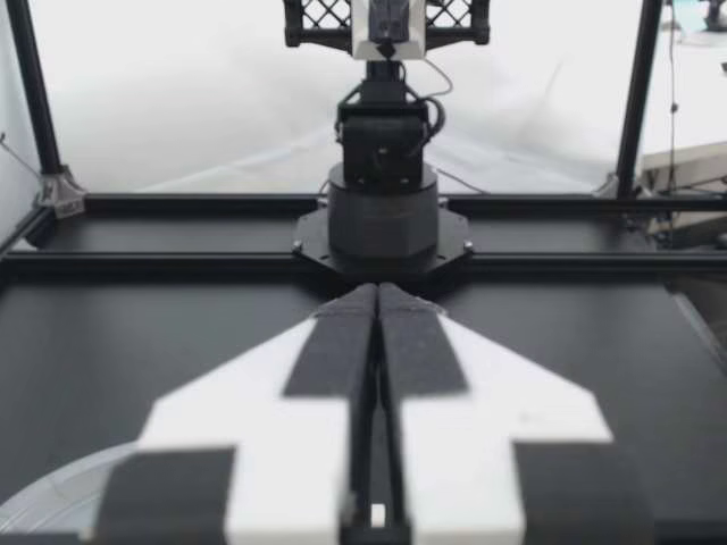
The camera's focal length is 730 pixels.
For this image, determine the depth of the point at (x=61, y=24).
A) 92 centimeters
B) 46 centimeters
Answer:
A
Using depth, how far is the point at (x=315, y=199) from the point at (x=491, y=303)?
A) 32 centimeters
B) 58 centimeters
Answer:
A
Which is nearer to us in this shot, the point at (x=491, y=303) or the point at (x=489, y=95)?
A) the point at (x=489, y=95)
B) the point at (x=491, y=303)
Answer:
B
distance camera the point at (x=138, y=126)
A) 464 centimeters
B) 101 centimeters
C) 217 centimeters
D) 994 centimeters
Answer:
B
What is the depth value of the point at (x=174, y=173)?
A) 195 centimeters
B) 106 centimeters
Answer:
B
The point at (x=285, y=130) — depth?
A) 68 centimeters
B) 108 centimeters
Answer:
B
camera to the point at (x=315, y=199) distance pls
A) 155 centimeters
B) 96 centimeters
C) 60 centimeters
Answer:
B
